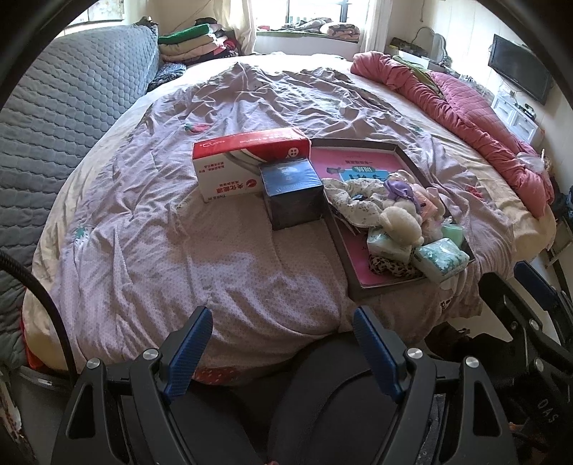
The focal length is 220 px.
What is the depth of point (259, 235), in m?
0.29
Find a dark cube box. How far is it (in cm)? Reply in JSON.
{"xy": [293, 194], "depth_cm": 27.2}
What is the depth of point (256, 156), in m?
0.30
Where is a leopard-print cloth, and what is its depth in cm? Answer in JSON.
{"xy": [379, 265], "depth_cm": 24.5}
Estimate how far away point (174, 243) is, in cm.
28.2
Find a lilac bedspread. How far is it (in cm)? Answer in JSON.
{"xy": [148, 252], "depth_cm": 26.5}
